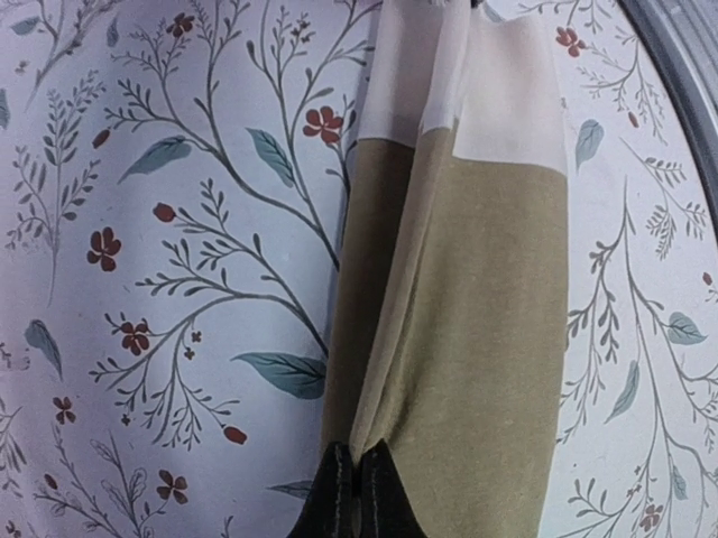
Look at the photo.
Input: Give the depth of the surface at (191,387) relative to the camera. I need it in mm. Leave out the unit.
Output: 119
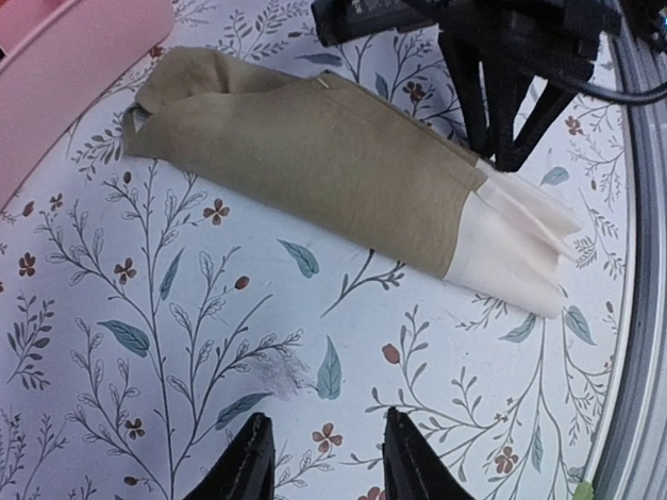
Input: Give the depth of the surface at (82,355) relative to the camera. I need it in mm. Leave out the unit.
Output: 165
